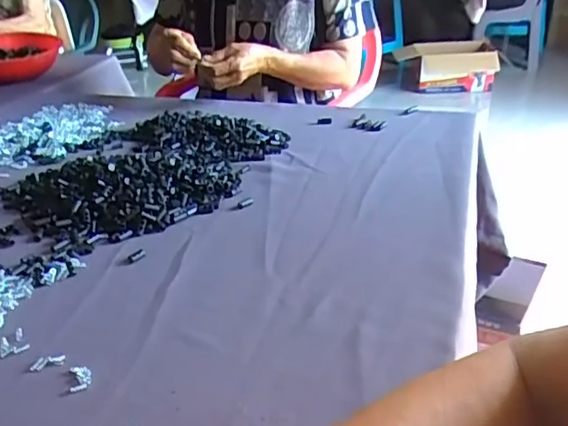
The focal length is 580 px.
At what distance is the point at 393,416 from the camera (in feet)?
0.979

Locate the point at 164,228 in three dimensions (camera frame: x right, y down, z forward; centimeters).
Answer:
(-13.8, 1.8, 66.0)

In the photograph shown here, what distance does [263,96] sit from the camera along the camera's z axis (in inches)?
44.49

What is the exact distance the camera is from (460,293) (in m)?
0.551

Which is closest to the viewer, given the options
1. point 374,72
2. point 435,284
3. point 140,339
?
point 140,339

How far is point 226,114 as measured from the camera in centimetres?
94.1

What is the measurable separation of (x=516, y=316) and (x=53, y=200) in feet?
3.165

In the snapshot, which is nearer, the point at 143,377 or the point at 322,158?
the point at 143,377

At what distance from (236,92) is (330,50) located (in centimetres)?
19.5

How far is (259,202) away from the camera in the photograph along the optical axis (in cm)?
70.3

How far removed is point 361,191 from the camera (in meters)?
0.729

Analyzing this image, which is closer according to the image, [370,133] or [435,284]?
[435,284]

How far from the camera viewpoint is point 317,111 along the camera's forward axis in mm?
1013

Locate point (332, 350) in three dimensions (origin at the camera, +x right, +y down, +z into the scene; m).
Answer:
(0.041, 0.117, 0.489)

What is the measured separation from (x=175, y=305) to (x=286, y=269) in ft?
0.394

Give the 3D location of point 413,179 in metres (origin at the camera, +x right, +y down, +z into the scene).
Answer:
(0.171, -0.045, 0.774)

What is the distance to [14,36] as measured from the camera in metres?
1.323

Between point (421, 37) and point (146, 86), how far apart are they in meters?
1.348

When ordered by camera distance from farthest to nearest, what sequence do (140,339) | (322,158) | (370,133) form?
(370,133)
(322,158)
(140,339)

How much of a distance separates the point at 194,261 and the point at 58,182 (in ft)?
0.772

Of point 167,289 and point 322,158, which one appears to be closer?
point 167,289

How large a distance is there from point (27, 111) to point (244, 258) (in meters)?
0.658

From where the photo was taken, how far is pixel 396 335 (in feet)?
1.640
